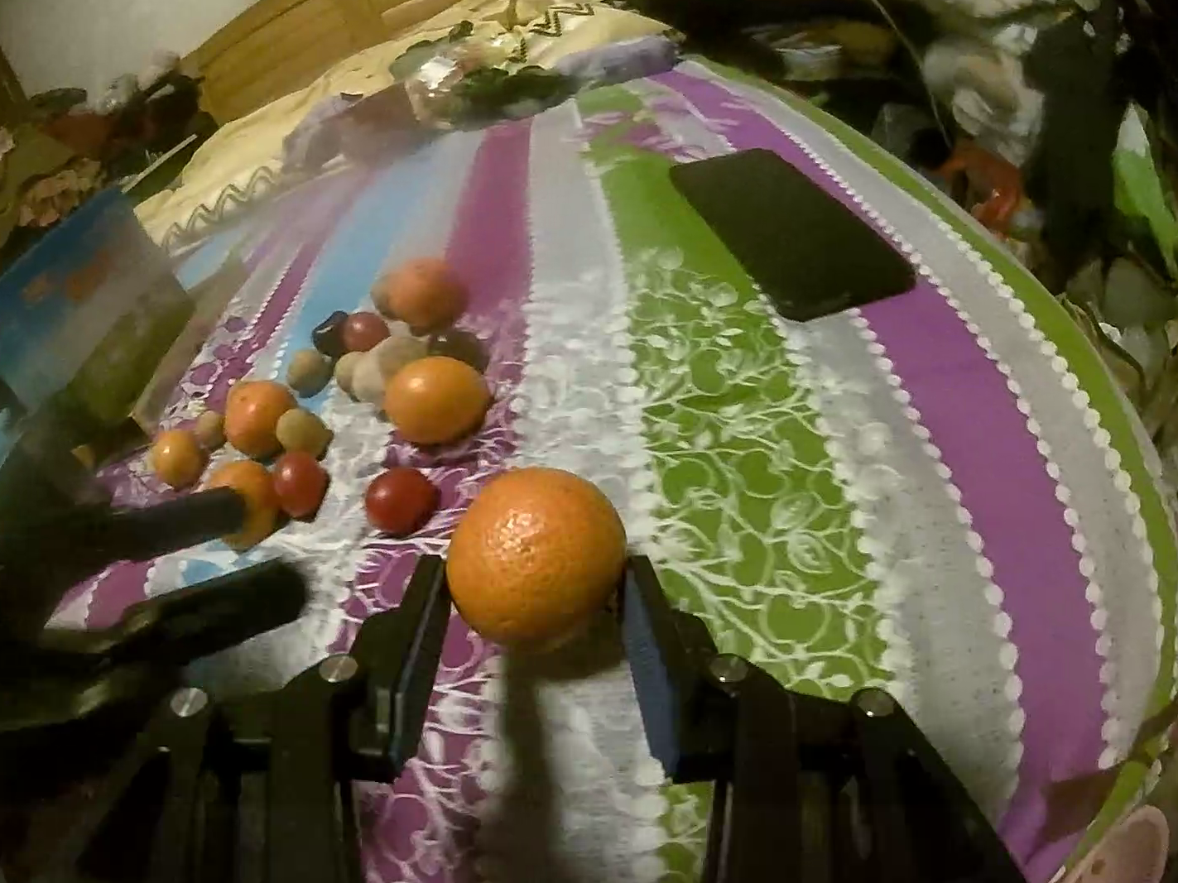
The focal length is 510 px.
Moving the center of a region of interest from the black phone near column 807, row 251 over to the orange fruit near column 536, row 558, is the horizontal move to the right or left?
Left.
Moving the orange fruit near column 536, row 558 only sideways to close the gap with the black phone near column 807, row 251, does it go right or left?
Right.
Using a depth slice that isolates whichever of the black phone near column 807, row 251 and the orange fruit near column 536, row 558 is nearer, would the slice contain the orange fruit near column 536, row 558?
Yes.
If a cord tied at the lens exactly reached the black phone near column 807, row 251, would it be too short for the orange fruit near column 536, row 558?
No.
